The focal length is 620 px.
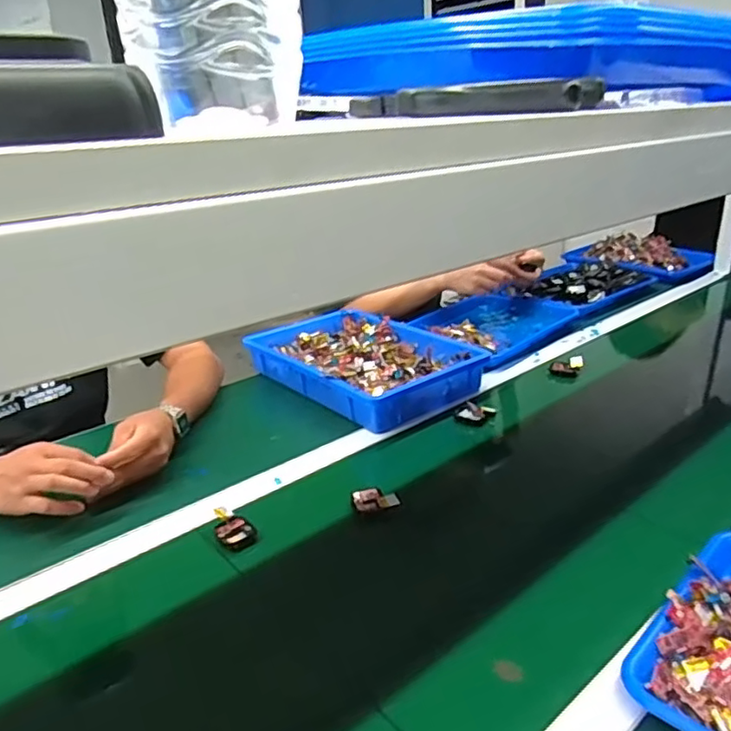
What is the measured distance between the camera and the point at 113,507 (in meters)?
0.727

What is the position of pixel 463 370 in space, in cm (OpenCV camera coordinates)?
(14.7, 0.7, 92.4)

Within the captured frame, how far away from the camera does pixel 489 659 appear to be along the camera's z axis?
1.658ft

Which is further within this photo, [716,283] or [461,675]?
[716,283]

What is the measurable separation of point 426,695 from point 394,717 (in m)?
0.031

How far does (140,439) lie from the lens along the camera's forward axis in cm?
74.1

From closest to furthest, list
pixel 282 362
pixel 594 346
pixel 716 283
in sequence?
pixel 282 362 → pixel 716 283 → pixel 594 346

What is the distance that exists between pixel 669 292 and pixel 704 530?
970 millimetres

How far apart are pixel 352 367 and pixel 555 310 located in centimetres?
48.1

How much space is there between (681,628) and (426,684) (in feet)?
0.673

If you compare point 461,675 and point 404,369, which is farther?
point 404,369

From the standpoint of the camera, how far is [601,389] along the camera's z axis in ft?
6.075

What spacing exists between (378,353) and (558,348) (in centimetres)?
33.8

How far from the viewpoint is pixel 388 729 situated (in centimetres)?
45.6

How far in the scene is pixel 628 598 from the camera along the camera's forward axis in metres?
0.564

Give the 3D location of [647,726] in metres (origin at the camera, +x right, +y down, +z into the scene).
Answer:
(0.197, 0.253, 0.432)

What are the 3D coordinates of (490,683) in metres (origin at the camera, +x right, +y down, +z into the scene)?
(0.100, 0.254, 0.491)

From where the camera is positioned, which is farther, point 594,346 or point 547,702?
point 594,346

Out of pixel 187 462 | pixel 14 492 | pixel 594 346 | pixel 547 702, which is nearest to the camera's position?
pixel 547 702

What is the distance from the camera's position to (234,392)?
1.007 m

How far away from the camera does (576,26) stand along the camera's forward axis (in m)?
0.337

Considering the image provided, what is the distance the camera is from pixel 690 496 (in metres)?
0.698

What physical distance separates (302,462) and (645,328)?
1615 millimetres
